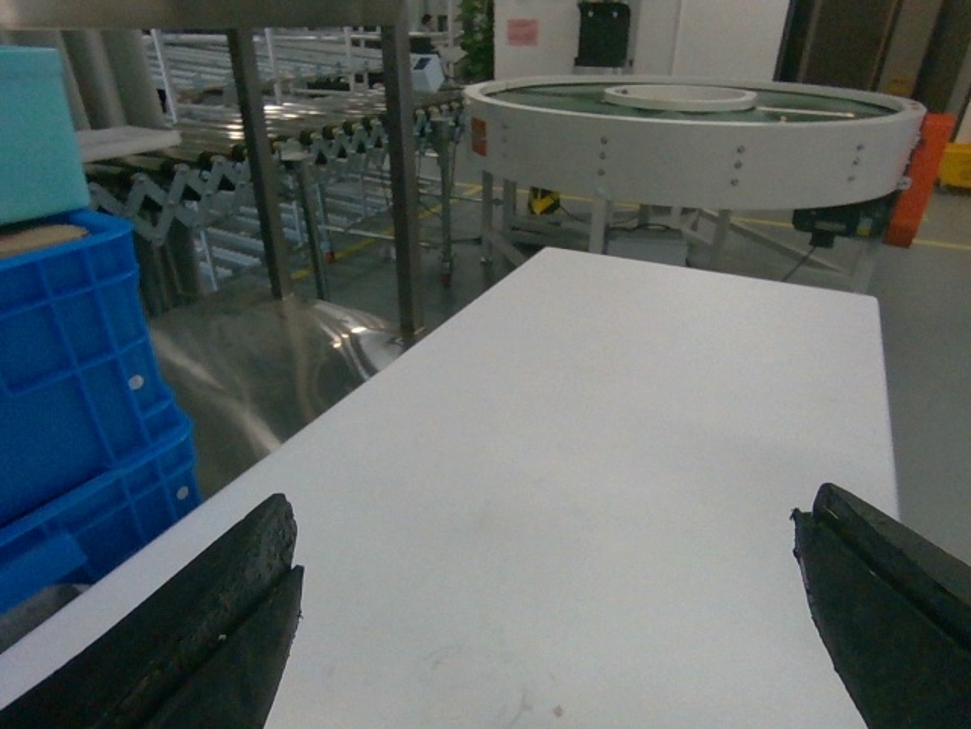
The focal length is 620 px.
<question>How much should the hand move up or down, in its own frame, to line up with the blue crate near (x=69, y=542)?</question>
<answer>down: 23.0 cm</answer>
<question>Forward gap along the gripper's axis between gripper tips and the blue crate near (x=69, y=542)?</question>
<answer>22.0 cm</answer>
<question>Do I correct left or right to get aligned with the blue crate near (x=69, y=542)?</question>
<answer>left</answer>
